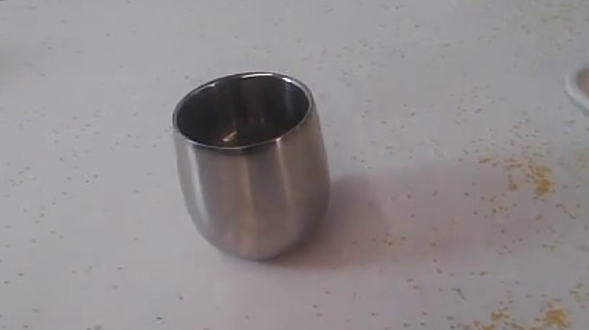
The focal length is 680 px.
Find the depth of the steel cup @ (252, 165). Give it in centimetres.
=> about 30.5 centimetres
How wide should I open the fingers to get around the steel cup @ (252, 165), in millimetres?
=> about 72 millimetres
